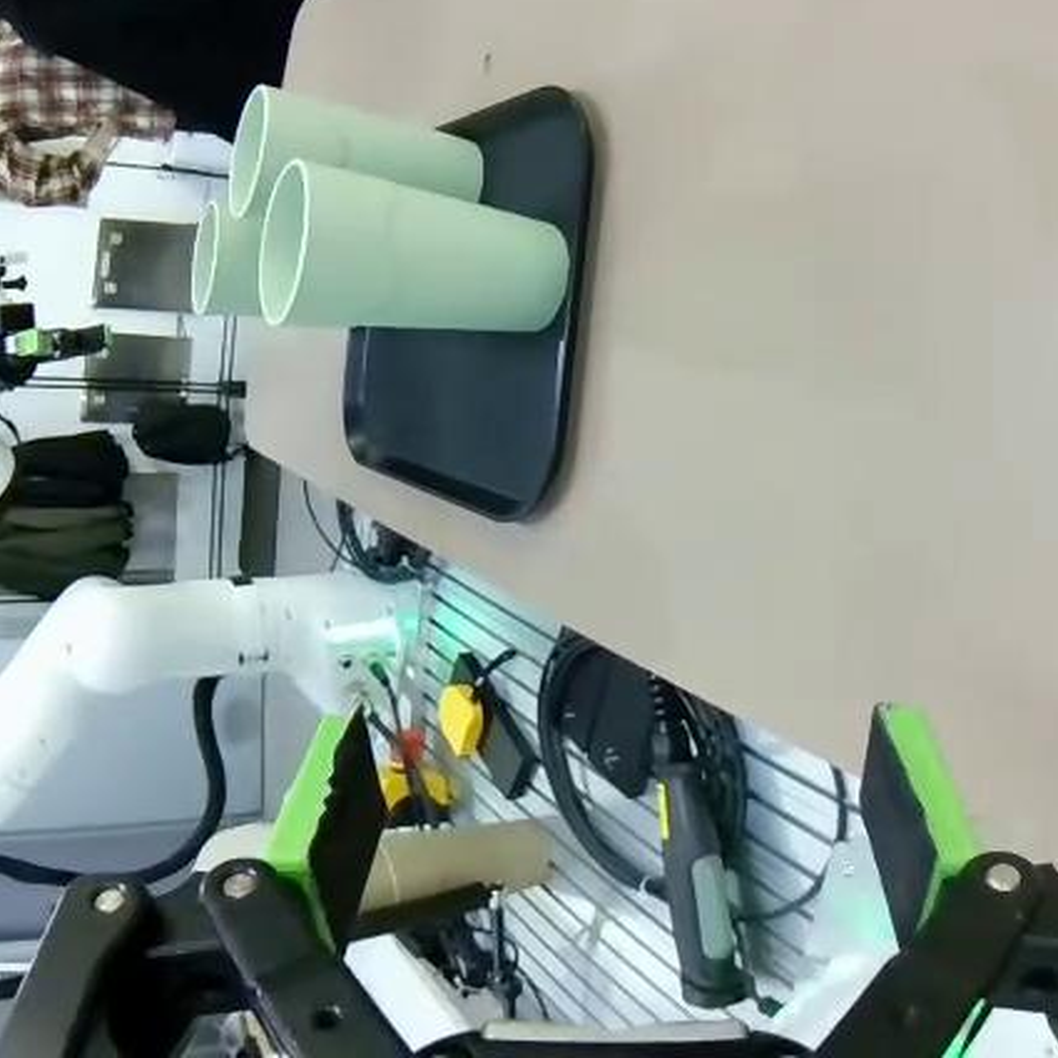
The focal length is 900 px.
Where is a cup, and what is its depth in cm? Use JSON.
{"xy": [364, 250], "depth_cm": 42.2}
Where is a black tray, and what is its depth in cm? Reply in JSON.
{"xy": [454, 411], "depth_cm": 61.9}
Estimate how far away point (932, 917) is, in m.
0.090
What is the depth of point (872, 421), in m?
0.340
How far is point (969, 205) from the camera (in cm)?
30.2
